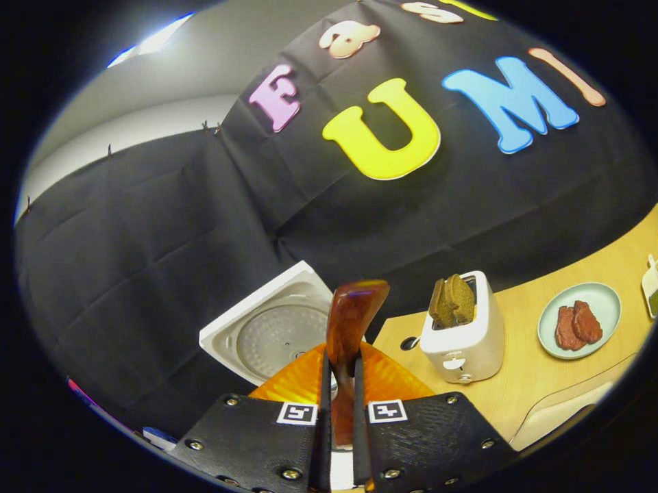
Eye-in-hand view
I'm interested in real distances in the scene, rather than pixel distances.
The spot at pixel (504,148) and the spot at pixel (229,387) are 140.0 centimetres apart.
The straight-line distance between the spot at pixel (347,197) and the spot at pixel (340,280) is 37.1 centimetres.
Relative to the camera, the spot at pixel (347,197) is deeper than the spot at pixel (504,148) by 33.6 centimetres.
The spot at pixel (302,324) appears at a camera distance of 32.1 centimetres.
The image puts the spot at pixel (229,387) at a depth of 73.1 centimetres.
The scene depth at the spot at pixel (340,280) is 86.5 centimetres.
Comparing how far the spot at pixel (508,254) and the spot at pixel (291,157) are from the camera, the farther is the spot at pixel (291,157).
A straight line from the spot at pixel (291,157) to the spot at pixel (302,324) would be 68.6 centimetres long.
